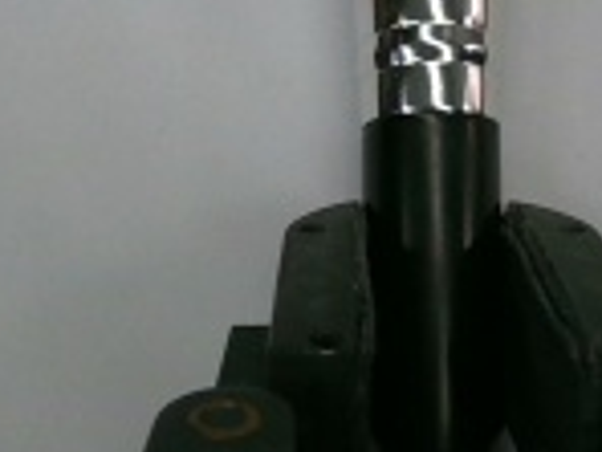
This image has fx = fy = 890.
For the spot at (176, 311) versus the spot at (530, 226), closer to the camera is the spot at (530, 226).
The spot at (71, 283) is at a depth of 4.7 in.
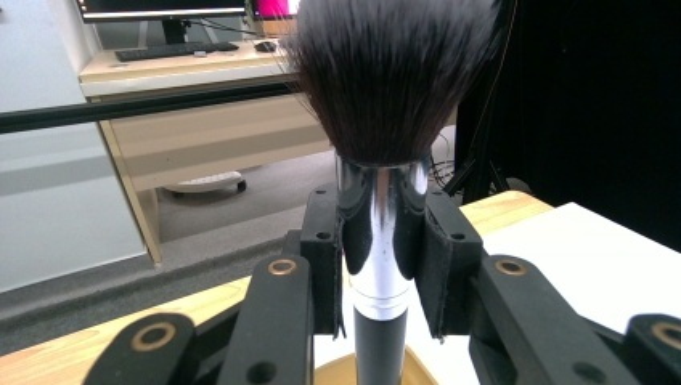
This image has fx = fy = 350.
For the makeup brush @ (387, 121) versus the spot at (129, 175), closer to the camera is the makeup brush @ (387, 121).
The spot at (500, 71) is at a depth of 48.7 in.
